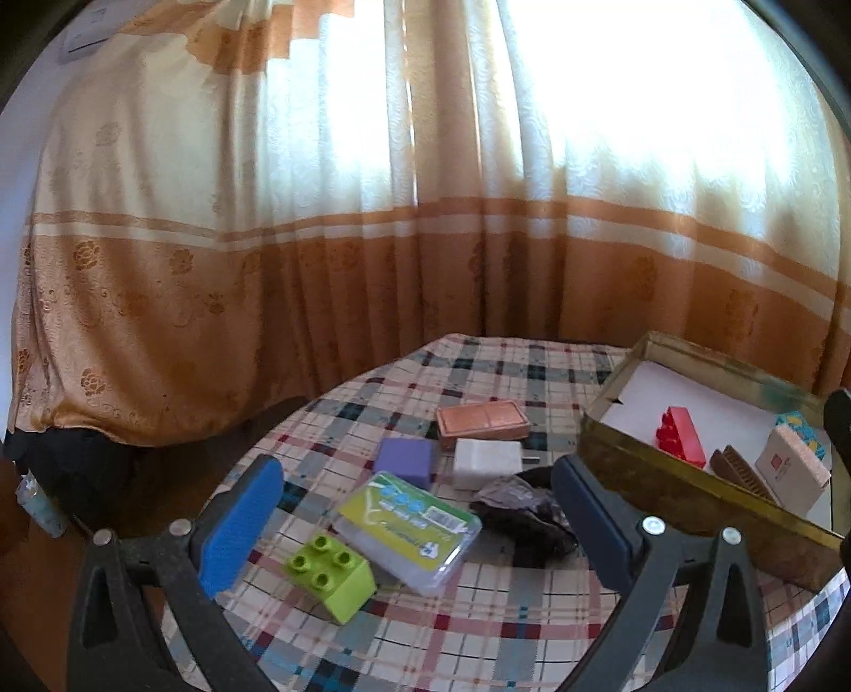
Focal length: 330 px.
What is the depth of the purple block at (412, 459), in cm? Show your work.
Actual size ≈ 4.2 cm
Endpoints: (379, 448), (434, 466)
Size in pixels = √((434 - 379)² + (466 - 448)²) = 58 px
Depth = focal length · actual size / size in pixels = 330 · 4.2 / 58 = 23.9 cm
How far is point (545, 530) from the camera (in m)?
0.153
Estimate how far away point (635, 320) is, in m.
0.450
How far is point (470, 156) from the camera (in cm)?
48.1
